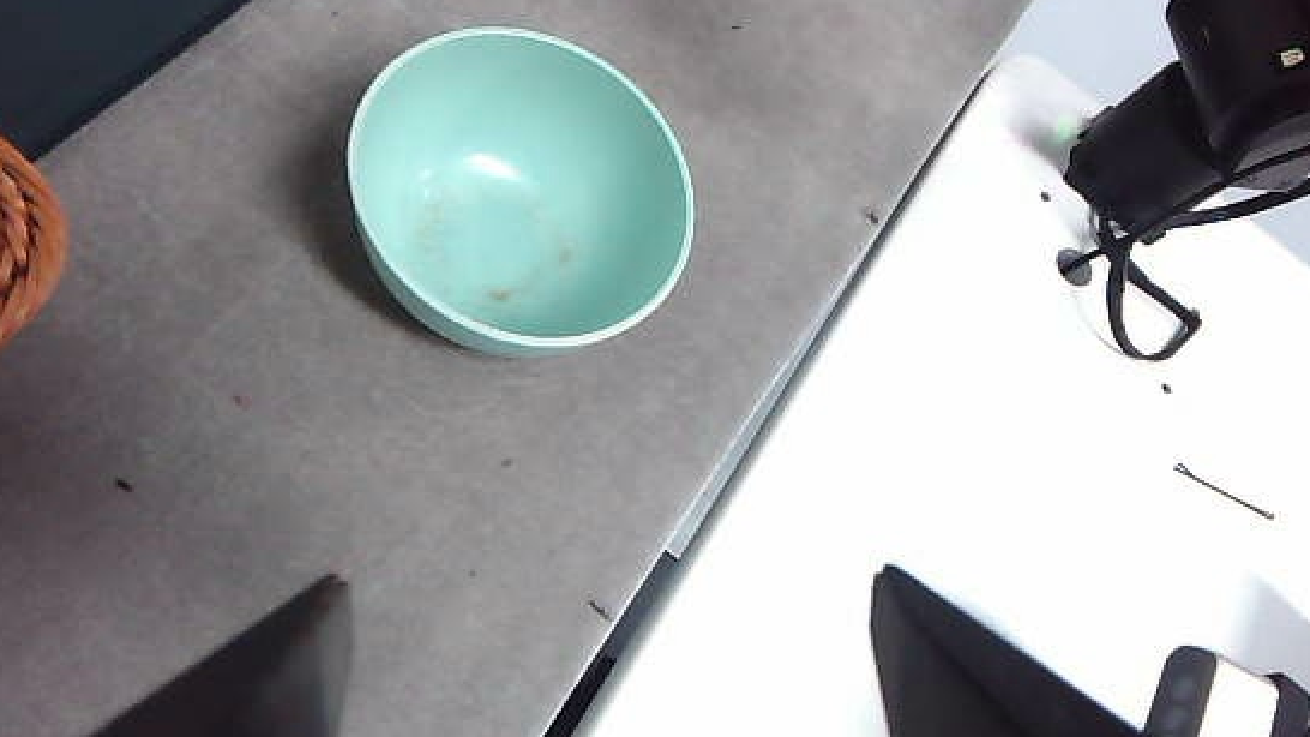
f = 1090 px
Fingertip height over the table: 24 centimetres
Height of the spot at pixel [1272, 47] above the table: 13 centimetres
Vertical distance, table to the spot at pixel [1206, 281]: 0 centimetres
